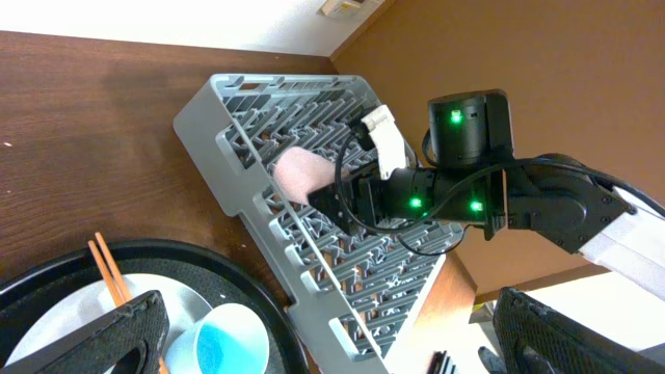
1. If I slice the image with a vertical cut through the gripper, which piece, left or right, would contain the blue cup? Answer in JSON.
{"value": "left"}
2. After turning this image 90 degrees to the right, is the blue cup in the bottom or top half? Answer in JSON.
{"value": "top"}
